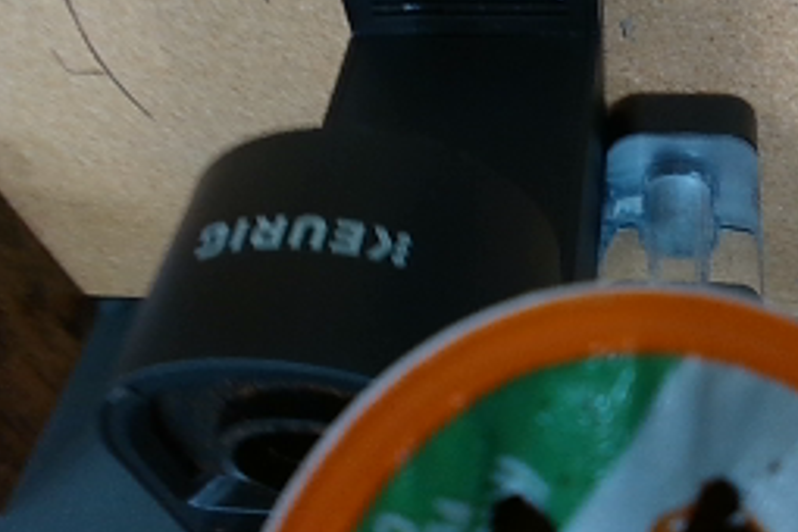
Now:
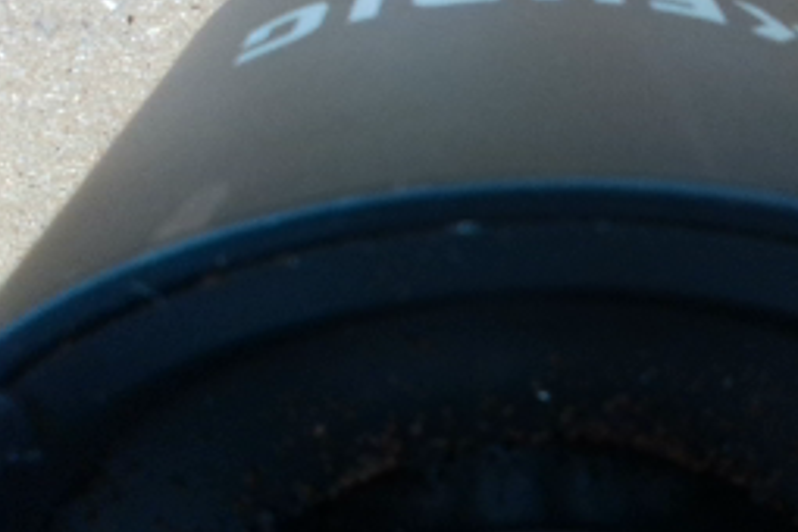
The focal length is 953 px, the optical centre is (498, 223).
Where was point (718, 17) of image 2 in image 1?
[356, 249]
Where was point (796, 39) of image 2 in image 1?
[390, 252]
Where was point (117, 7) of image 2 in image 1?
out of view
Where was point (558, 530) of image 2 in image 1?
[299, 418]
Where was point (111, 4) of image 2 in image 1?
out of view
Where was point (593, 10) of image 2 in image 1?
[305, 257]
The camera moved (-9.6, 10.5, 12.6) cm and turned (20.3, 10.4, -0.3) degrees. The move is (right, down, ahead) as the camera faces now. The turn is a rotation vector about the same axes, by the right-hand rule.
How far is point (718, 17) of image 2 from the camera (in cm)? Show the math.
Same point in image 1: (356, 249)
Lens distortion: small
Without the rotation = (356, 249) rotated by (-20.3, -10.4, 0.3) degrees = (150, 615)
Shift in y = 615 - 17 = 598 px
Pixels from centre = 615 - 223 = 392 px
Depth = (focal length × move down - pixels from centre × move ahead) / shift = (953 × 10.5 - 392 × 12.6) / 598 = (10006.5 - 4939.2) / 598 = 5067.3 / 598 = 8.5 cm
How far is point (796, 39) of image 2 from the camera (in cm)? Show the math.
Same point in image 1: (390, 252)
Lens distortion: small
Without the rotation = (390, 252) rotated by (-20.3, -10.4, 0.3) degrees = (190, 617)
Shift in x = 190 - 796 = -606 px
Pixels from centre = 190 - 498 = -308 px
Depth = (focal length × move right - pixels from centre × move ahead) / shift = (953 × (-9.6) - (-308) × 12.6) / (-606) = (-9148.8 - (-3880.8)) / (-606) = -5268 / (-606) = 8.7 cm
